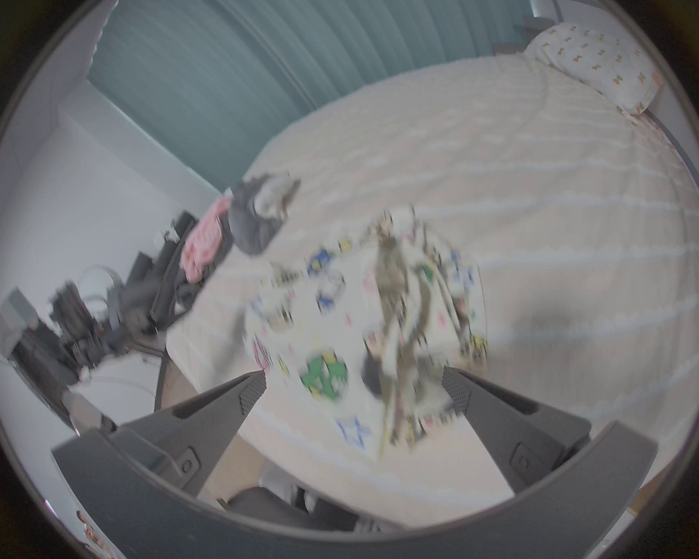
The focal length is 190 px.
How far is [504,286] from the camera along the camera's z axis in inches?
6.17

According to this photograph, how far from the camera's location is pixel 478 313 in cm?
15.7

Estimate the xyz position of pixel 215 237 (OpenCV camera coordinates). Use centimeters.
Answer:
(-42.2, -13.5, 51.1)

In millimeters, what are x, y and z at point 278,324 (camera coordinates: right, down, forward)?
(-82, 52, 208)

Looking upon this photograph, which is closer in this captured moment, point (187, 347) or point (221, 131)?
point (187, 347)

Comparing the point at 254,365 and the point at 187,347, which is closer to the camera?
the point at 254,365

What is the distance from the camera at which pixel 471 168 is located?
0.224 meters

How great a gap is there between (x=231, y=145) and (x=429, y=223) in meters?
2.128

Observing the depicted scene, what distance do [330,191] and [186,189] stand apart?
2.375 meters

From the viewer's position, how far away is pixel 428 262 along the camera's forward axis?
174 millimetres

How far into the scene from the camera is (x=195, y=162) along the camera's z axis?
1.542m

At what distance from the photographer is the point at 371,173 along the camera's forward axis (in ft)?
1.081

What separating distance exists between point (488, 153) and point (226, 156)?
2.271 m

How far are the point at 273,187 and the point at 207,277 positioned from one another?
0.384m

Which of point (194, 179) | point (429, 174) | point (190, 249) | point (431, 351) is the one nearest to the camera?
point (431, 351)

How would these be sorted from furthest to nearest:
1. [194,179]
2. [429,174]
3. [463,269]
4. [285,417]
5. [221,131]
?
[194,179], [221,131], [429,174], [285,417], [463,269]

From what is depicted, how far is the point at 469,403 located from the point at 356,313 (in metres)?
0.111

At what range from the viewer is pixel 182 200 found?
160.5 centimetres

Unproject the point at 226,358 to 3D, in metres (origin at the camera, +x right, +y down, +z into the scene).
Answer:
(-0.245, 0.156, 0.320)

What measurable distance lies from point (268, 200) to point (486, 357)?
0.482 meters

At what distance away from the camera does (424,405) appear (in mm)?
133

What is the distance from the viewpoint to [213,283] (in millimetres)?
510
